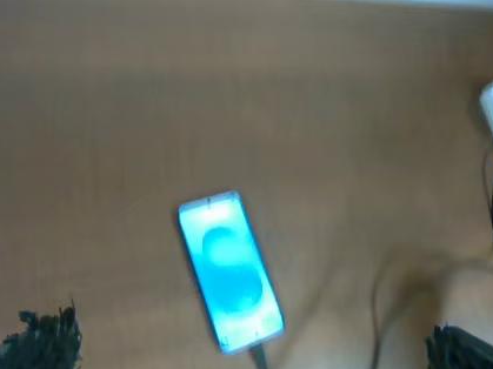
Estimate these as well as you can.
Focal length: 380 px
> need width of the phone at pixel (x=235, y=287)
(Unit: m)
In reality, the phone at pixel (x=235, y=287) is 0.075 m wide.
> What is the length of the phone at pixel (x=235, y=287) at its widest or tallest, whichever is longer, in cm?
In real life, the phone at pixel (x=235, y=287) is about 16.5 cm long.
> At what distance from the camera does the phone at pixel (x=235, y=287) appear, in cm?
The distance between the lens and the phone at pixel (x=235, y=287) is 41.1 cm.
